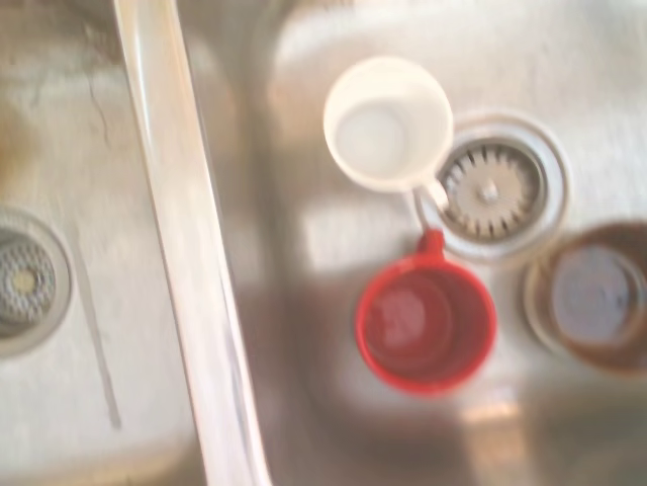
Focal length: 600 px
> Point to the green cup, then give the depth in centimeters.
I don't see the green cup anywhere in the frame.
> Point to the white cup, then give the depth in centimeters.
(388, 123), 47.8 centimetres
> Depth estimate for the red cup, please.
49.3 centimetres.
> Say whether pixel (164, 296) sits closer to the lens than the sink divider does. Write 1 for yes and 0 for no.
0
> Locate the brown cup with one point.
(592, 293)
